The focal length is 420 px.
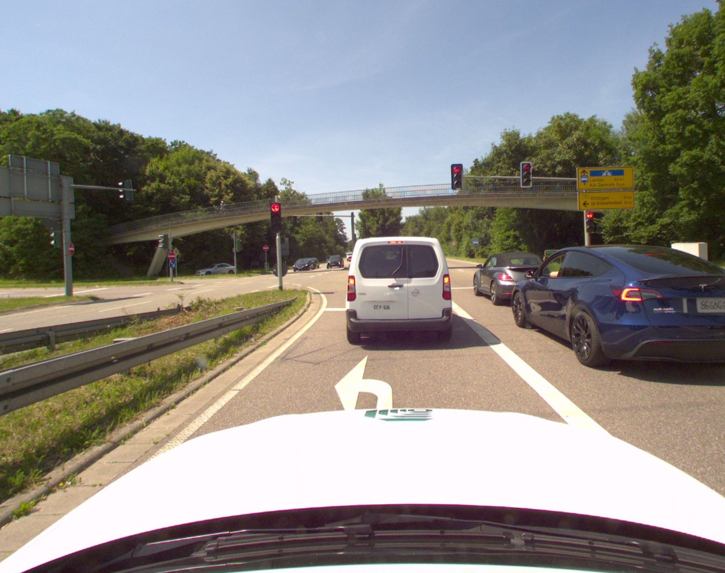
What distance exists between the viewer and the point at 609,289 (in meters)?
4.92

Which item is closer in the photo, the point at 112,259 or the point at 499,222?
the point at 499,222

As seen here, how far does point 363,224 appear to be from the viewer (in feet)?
159

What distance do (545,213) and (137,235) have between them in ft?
147

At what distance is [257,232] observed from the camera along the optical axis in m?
62.3

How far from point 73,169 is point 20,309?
39926 mm

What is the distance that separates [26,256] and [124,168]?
15.6 m

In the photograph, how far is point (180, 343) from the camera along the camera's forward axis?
5.75 meters

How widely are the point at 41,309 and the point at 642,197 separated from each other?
1208 inches

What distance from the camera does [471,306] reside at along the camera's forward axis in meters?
11.4

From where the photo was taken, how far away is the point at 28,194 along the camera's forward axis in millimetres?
19225

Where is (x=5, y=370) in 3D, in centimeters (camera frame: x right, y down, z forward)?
(-472, 107, 606)

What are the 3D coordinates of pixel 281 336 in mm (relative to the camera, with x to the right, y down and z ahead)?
(-1480, 906, 8084)

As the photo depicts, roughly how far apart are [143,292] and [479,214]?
144ft

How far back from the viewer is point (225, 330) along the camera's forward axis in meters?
7.15

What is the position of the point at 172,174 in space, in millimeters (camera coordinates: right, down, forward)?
(-25745, -15377, 58201)

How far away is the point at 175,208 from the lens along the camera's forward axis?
53387 mm

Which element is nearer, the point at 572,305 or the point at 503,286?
the point at 572,305

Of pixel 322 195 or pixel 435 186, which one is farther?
pixel 322 195

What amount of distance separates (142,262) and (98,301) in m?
40.8

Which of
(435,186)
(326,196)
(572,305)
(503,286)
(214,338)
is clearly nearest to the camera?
(572,305)

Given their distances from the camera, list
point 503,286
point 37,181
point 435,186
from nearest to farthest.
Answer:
point 503,286
point 37,181
point 435,186

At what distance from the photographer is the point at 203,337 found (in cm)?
639
